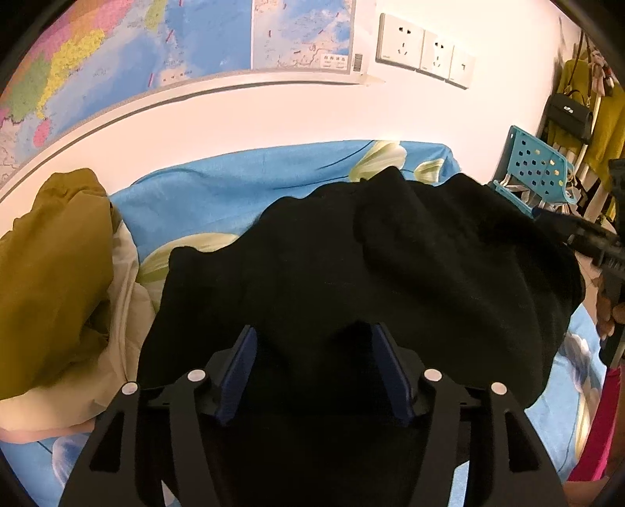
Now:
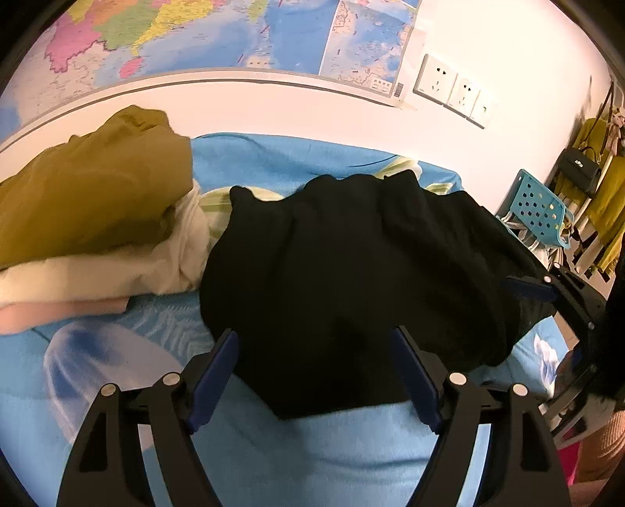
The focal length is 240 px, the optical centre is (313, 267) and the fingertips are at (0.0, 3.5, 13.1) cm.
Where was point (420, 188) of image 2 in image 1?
[408, 190]
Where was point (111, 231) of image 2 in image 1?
[48, 364]
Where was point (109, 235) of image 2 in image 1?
[49, 366]
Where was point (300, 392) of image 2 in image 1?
out of view
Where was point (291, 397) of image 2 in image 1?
out of view
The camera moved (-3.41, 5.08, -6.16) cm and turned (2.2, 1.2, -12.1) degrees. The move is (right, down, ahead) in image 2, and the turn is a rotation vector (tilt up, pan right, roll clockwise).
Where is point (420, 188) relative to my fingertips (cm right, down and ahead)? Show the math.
Same point in image 1: (408, 190)
Lens distortion: too large to triangulate
Estimated depth: about 25.1 cm
Right of the camera: about 12.5 cm
Down from the camera: about -9.2 cm
From the fingertips = (right, down, depth) - fingertips = (12.5, -9.2, 25.1) - (0.0, 3.5, 13.1) = (12.5, -12.7, 12.0) cm
Would the fingertips close on that exact spot? no
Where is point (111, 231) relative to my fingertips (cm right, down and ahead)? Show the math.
Same point in image 1: (48, 364)
Lens distortion: too large to triangulate
Estimated depth: about 12.1 cm
Right of the camera: about -14.0 cm
Down from the camera: about -2.4 cm
From the fingertips = (right, down, depth) - fingertips = (-14.0, -2.4, 12.1) - (0.0, 3.5, 13.1) = (-14.0, -5.9, -1.0) cm
Would the fingertips close on that exact spot? no
